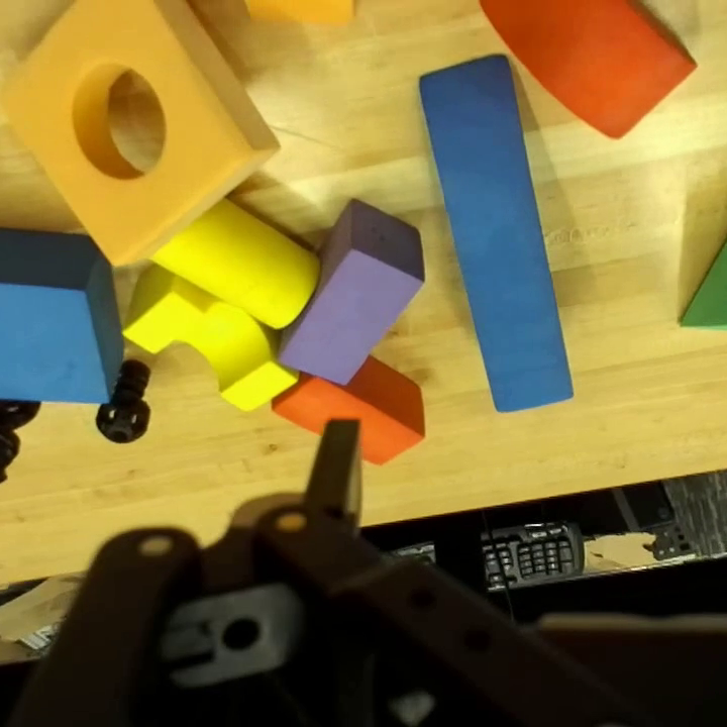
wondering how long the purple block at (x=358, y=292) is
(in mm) 83 mm
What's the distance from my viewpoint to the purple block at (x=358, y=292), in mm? 320 mm
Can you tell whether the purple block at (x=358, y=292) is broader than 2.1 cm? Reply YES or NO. YES
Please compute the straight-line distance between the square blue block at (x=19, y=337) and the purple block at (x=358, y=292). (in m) 0.152 m
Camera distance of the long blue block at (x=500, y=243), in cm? 30.8 cm
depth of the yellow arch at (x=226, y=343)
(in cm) 35.2 cm
